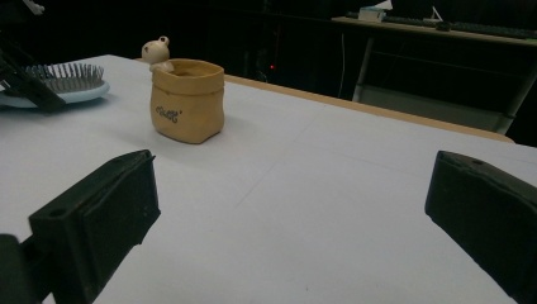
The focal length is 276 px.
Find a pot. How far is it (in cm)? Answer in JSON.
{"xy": [189, 103], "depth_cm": 28.5}
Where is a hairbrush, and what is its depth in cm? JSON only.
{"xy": [67, 79], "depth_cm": 36.9}
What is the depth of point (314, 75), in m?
1.70
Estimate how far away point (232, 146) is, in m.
0.32
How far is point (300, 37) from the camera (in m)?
1.74
